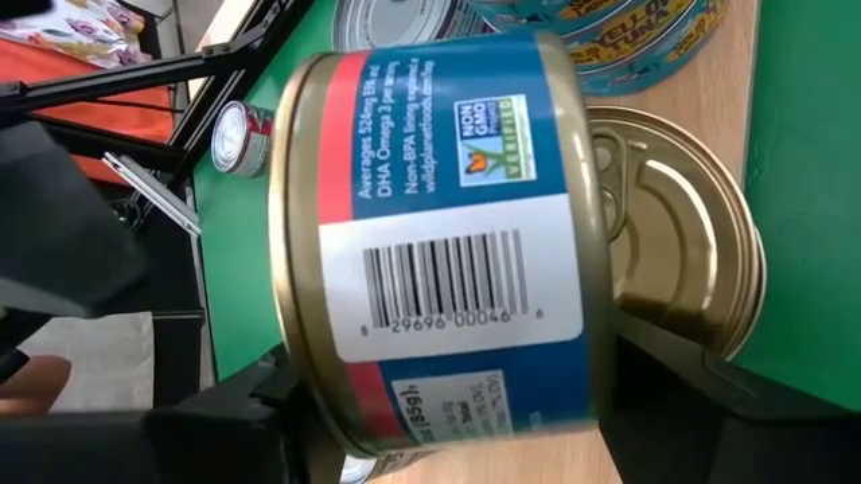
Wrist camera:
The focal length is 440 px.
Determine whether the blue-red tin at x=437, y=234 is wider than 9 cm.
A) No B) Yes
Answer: A
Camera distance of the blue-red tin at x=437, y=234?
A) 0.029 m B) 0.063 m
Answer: B
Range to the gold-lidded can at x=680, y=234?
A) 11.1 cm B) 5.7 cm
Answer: A
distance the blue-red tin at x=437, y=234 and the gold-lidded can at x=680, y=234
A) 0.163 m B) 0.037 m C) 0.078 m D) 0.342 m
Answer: C
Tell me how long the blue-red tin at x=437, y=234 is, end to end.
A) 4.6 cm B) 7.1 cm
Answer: B
